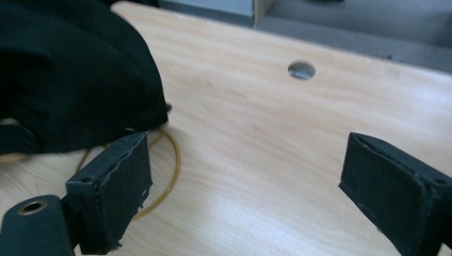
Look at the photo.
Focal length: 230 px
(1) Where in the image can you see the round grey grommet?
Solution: (302, 69)
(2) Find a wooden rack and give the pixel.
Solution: This photo doesn't show any wooden rack.
